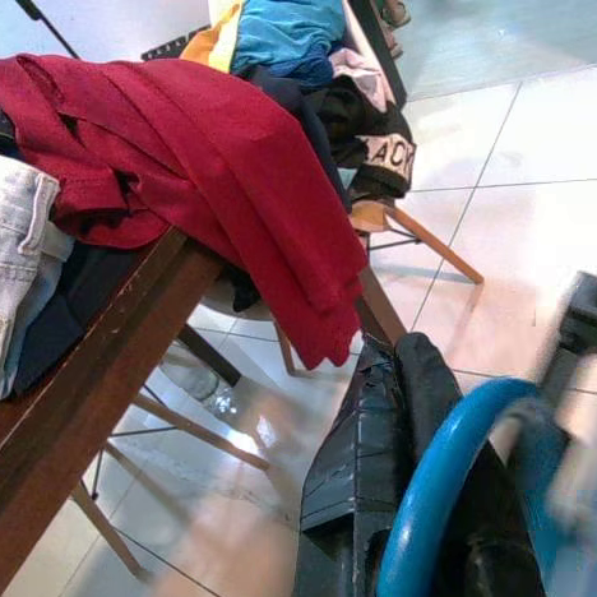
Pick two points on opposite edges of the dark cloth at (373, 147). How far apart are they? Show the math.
Physical size ≈ 18.5 cm
Edge pixels: (339, 78), (398, 197)
Size in pixels = sqrt((398 - 339)^2 + (197 - 78)^2) = 133 px
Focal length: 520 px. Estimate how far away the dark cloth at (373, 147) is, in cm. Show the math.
Distance from the camera = focal length * physical size / size in pixels = 520 * 18.5 / 133 = 72.3 cm
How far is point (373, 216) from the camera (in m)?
0.74
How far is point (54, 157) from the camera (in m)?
0.39
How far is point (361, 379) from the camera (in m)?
0.08
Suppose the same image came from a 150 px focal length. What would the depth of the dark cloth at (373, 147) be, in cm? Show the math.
Distance from the camera = focal length * physical size / size in pixels = 150 * 18.5 / 133 = 20.9 cm
